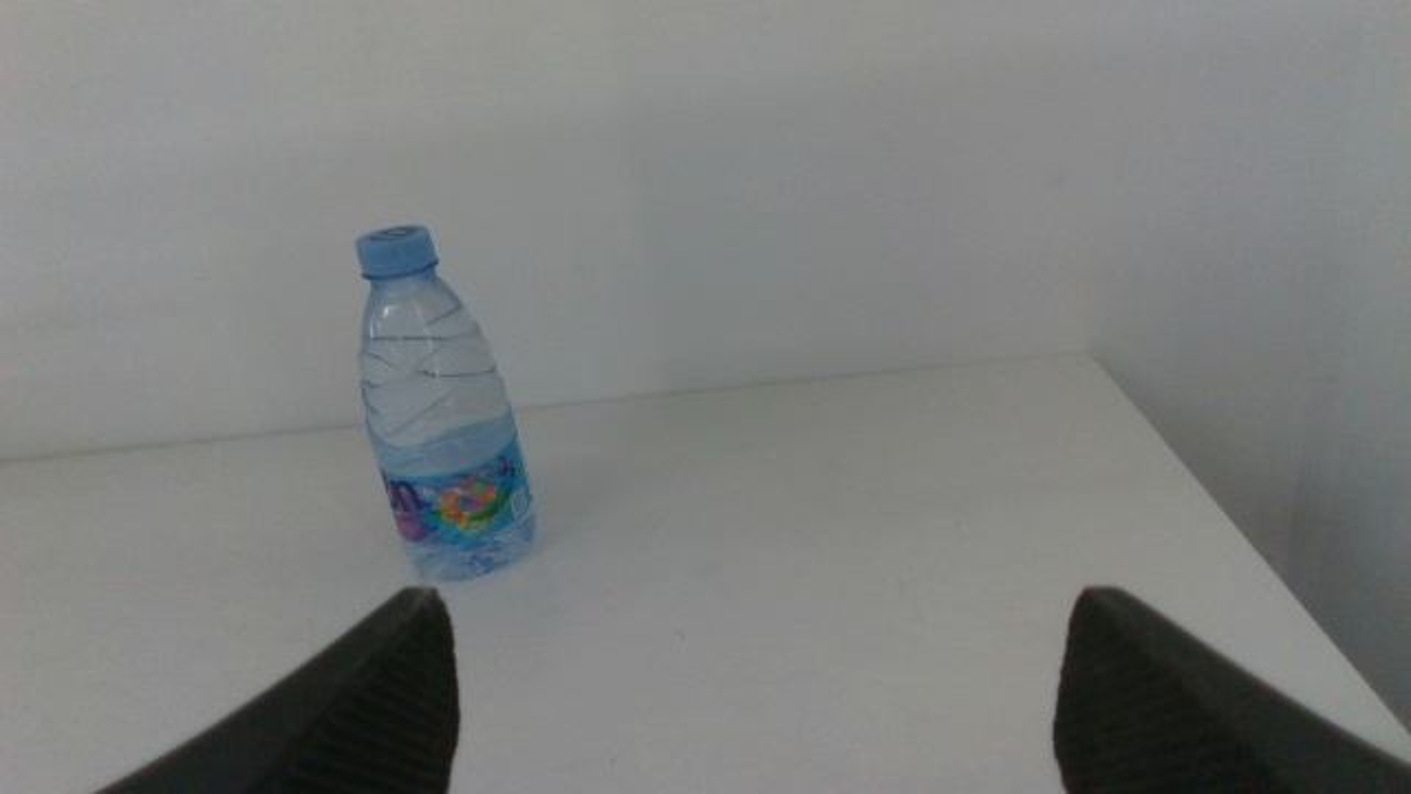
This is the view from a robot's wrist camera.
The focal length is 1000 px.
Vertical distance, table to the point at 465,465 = 5.6 cm.
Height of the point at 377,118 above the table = 18.4 cm.
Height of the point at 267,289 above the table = 8.6 cm.
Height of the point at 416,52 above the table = 21.8 cm.
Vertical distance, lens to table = 26.5 cm.
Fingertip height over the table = 18.6 cm.
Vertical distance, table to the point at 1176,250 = 6.6 cm.
